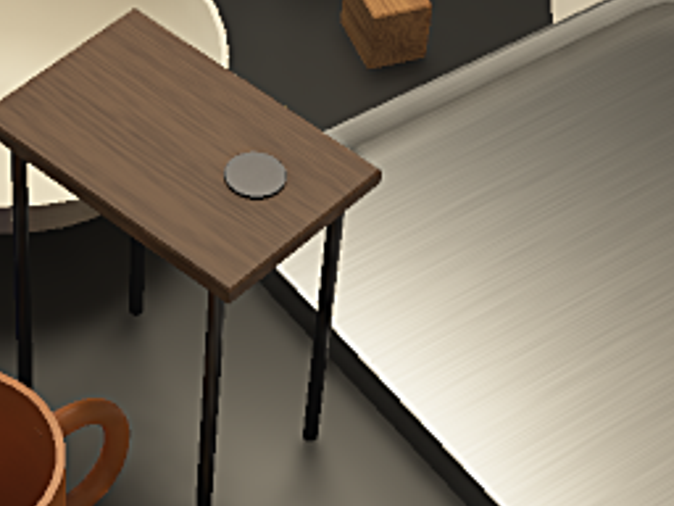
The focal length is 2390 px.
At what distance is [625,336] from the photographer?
1030mm

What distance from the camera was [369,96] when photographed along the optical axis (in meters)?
1.123

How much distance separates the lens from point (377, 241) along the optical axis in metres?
1.056

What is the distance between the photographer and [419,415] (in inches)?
38.19

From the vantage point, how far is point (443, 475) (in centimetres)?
97.1

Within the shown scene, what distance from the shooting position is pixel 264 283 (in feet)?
3.393

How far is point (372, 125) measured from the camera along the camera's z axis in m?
1.093
